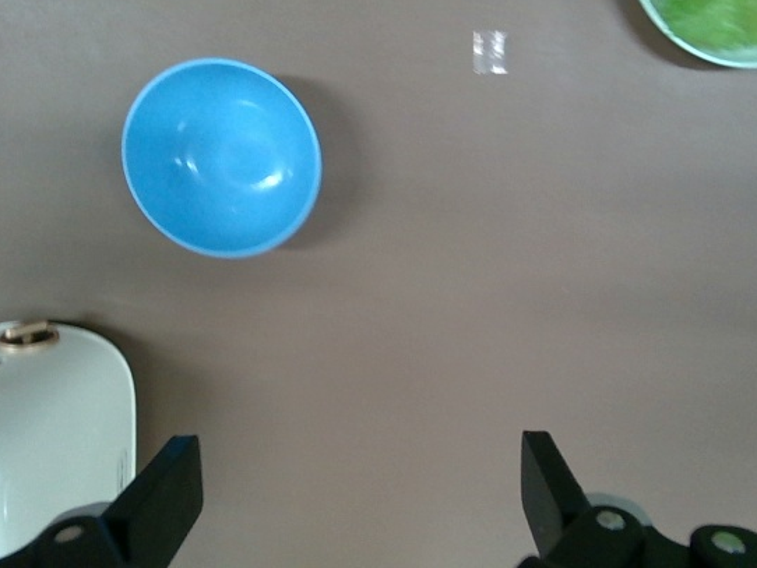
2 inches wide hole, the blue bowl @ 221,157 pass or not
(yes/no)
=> no
